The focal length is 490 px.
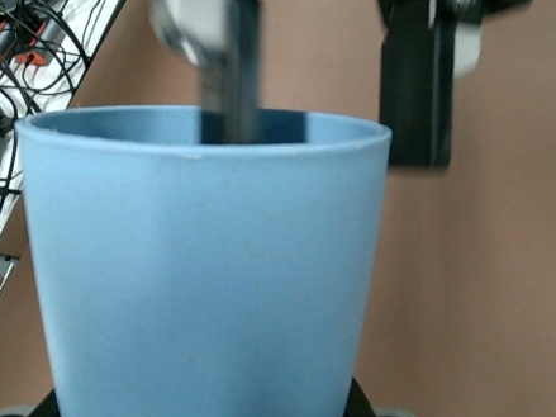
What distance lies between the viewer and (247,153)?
76 mm

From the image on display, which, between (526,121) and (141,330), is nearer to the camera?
(141,330)

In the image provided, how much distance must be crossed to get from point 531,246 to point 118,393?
1.987 feet

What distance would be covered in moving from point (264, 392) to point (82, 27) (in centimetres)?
91.4

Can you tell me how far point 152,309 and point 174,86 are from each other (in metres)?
0.723

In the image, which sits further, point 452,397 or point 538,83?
point 538,83

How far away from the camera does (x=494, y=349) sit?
1.775ft

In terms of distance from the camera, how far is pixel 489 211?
2.056ft

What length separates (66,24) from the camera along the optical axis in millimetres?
792

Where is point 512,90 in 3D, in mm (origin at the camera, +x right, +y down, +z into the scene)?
(341, -173, 729)

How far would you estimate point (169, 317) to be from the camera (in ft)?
0.278

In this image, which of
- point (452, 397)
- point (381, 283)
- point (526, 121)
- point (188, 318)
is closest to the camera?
point (188, 318)

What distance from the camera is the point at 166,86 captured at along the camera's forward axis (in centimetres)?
76.1

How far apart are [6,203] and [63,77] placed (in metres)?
0.246

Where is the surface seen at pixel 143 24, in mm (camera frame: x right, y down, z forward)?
(-240, -328, 846)

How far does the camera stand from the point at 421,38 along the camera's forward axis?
0.164 m

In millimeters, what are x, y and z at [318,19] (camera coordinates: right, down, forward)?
(68, -321, 824)

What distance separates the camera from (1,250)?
61.8 centimetres

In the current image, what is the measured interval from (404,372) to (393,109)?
0.420m

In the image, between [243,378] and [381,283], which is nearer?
[243,378]

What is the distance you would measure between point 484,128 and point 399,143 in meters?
0.580

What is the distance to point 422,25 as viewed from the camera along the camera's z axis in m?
0.163

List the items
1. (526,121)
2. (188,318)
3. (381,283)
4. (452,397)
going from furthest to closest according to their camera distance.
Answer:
1. (526,121)
2. (381,283)
3. (452,397)
4. (188,318)
